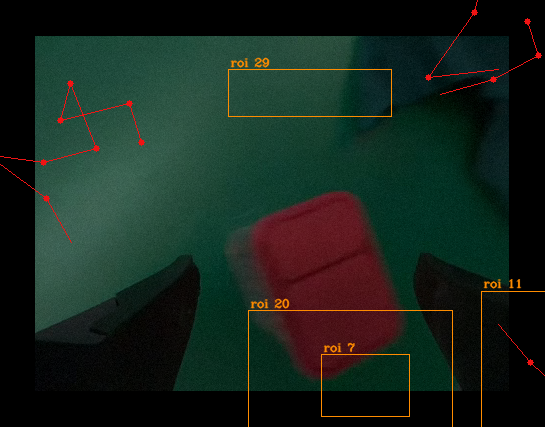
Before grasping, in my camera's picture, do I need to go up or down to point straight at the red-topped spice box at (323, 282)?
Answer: down
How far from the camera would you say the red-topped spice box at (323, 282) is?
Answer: 12.3cm
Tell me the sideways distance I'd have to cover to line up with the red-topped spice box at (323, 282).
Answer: 0.8cm right
